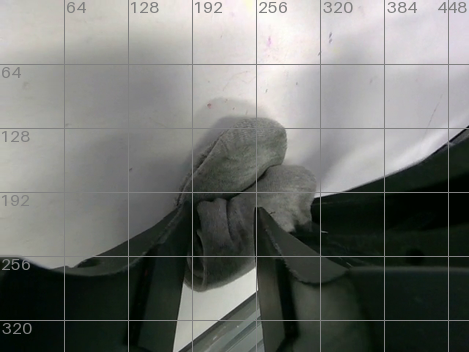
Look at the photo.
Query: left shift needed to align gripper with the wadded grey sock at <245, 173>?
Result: nope
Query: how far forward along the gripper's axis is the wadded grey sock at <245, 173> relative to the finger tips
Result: 32 mm
